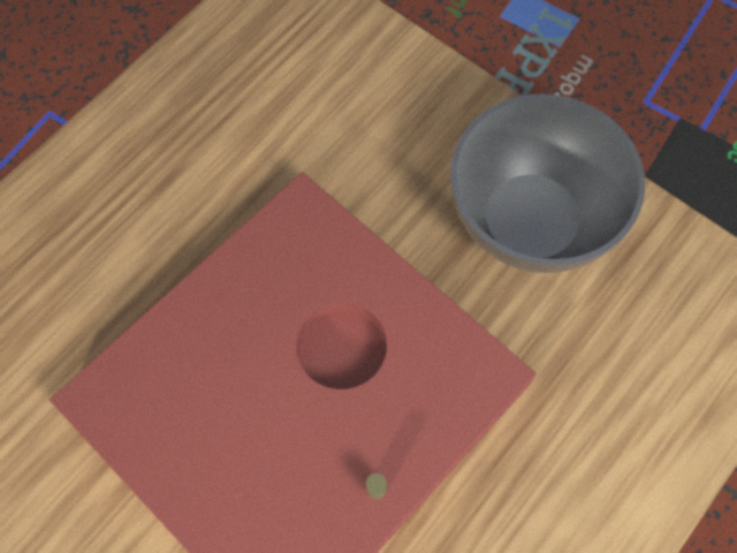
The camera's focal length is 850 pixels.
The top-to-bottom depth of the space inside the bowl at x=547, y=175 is 41 mm.
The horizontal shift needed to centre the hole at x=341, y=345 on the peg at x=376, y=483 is 65 mm.
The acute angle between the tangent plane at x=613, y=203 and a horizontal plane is 64°.
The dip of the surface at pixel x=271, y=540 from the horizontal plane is 0°.
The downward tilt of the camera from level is 68°.
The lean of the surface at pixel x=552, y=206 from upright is 90°.
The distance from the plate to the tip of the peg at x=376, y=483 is 15 mm.
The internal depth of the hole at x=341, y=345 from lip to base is 12 mm.
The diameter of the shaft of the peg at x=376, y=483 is 8 mm.
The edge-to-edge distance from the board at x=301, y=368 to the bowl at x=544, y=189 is 27 mm.
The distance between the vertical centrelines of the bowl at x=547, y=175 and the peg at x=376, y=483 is 157 mm.
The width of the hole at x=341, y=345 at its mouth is 41 mm.
